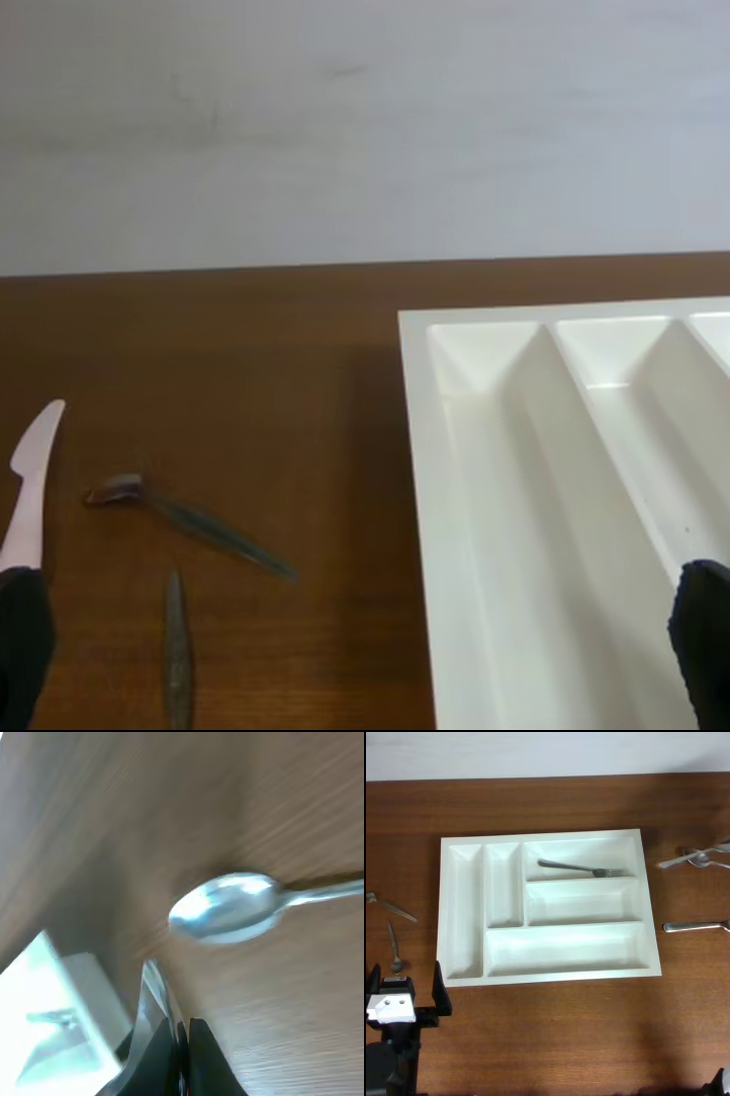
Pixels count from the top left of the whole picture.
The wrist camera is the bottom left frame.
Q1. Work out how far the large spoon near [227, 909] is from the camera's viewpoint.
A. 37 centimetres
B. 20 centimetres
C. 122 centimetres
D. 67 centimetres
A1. B

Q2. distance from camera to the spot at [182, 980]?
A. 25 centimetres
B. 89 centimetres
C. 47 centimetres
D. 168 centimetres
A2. A

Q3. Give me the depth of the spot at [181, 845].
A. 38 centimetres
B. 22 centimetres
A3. B

